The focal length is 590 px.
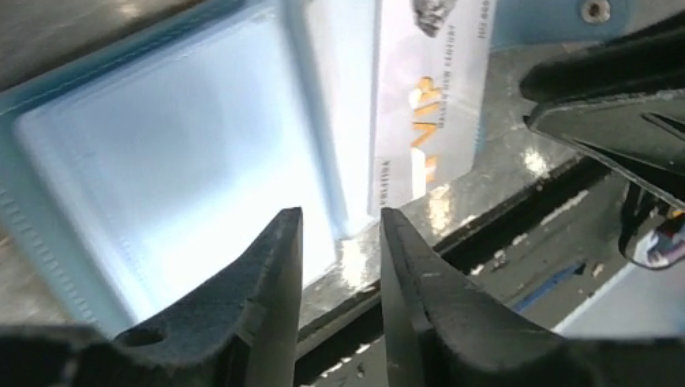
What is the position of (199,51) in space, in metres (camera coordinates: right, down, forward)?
(-0.034, -0.034, 0.139)

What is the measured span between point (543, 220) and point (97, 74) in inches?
10.28

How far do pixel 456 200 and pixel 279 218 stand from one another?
5.66 inches

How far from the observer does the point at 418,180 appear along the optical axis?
0.722 feet

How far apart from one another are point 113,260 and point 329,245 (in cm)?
7.6

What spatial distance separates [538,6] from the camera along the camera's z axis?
0.670 feet

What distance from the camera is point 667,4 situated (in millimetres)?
300

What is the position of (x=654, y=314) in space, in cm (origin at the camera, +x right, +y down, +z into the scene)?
(30.3, 11.7, 57.9)

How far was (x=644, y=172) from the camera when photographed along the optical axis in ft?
0.681

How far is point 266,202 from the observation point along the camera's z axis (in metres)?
0.177

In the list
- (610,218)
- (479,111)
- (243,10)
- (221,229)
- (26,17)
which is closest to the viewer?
(26,17)

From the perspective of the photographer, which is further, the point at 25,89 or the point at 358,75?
the point at 358,75

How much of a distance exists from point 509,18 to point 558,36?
21 millimetres

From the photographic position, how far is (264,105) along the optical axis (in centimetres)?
15.9

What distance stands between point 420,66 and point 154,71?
9.0 cm

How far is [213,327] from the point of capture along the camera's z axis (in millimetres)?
78

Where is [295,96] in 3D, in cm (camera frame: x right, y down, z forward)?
(-1.3, -2.8, 16.5)

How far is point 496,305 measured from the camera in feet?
0.288

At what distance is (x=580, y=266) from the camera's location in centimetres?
38.3

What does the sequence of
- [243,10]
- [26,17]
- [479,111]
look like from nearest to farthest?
[26,17] → [243,10] → [479,111]

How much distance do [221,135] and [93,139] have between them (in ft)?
0.108

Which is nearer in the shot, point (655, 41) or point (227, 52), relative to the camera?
point (227, 52)
